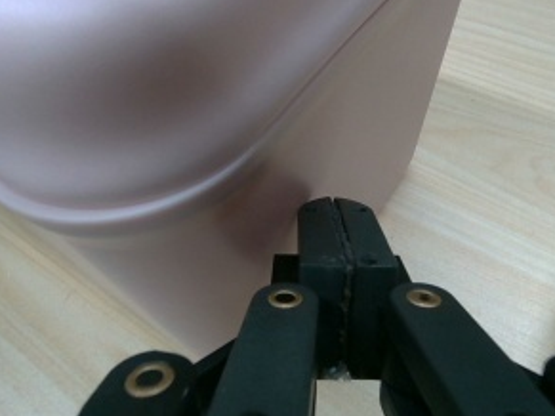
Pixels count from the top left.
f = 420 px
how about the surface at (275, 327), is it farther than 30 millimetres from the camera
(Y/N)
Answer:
Y
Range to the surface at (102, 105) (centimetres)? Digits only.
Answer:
6.5
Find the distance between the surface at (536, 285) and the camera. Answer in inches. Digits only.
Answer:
6.9
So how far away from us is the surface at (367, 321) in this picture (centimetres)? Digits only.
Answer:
7.9
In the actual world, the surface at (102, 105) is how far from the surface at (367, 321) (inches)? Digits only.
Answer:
2.4
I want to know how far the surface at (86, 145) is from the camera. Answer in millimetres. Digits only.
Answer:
69
